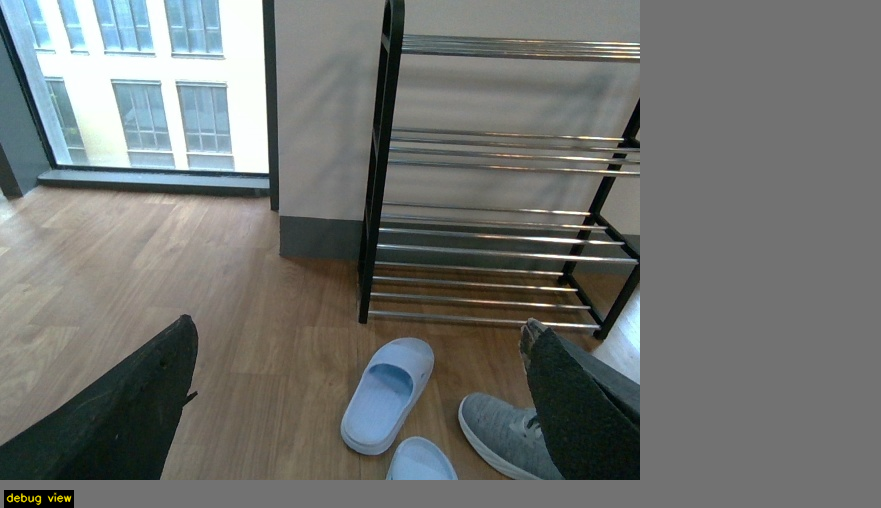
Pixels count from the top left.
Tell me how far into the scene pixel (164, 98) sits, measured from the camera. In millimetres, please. Somewhere near 1510 millimetres.
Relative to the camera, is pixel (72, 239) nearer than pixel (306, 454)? no
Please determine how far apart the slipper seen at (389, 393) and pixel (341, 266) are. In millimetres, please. Straight line: 393 millimetres.
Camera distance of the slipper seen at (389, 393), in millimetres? Its depth is about 630 millimetres.
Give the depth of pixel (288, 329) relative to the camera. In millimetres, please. It's about 792 millimetres away.
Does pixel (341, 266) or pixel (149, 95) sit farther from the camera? Pixel (149, 95) is more distant.
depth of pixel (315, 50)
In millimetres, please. Close to 704 millimetres.
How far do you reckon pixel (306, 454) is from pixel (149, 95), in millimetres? The distance is about 1417 millimetres.
